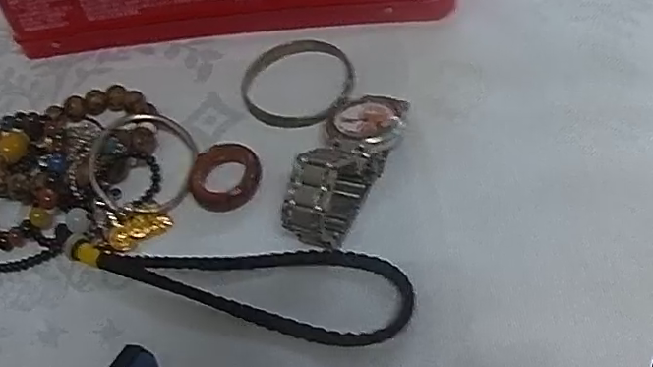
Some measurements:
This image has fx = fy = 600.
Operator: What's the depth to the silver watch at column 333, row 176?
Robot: The camera is 21.8cm from the silver watch at column 333, row 176.
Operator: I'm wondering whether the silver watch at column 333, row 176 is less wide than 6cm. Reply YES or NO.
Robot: YES
